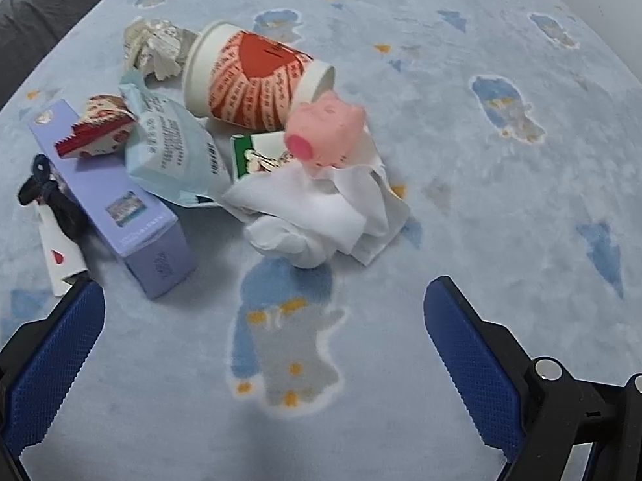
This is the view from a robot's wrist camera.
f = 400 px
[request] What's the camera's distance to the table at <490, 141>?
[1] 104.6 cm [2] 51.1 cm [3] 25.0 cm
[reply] 3
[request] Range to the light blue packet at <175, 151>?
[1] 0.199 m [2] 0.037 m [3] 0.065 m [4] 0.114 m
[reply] 1
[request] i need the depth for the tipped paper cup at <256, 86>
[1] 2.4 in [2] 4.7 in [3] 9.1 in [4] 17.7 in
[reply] 3
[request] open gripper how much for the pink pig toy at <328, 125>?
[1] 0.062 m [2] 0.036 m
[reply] 2
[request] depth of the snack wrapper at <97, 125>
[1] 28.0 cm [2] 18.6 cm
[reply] 2
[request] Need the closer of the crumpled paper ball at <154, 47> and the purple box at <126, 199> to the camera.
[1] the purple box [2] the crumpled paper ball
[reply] 1
